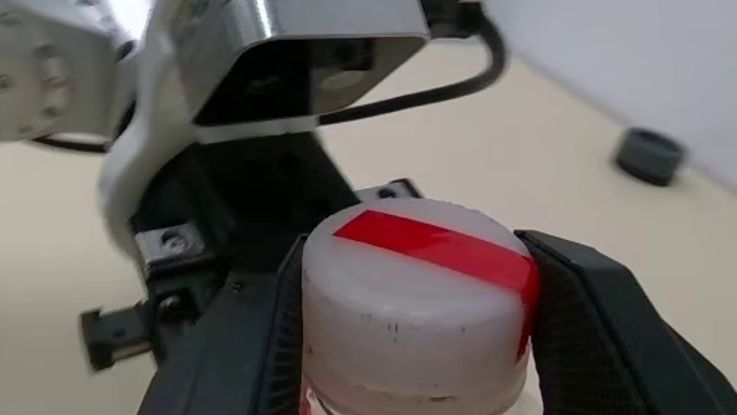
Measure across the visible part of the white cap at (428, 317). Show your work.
True span ≈ 3.4 cm
Endpoints: (303, 317), (528, 317)
Apparent span = 528 − 303 = 225 px
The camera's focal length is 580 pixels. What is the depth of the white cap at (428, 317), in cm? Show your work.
Distance = focal length × true span ÷ apparent span = 580 × 3.4 ÷ 225 = 8.8 cm
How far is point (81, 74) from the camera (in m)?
0.189
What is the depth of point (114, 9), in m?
0.188
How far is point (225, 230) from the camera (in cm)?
13.9
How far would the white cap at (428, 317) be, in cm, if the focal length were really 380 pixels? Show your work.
Distance = focal length × true span ÷ apparent span = 380 × 3.4 ÷ 225 = 5.7 cm
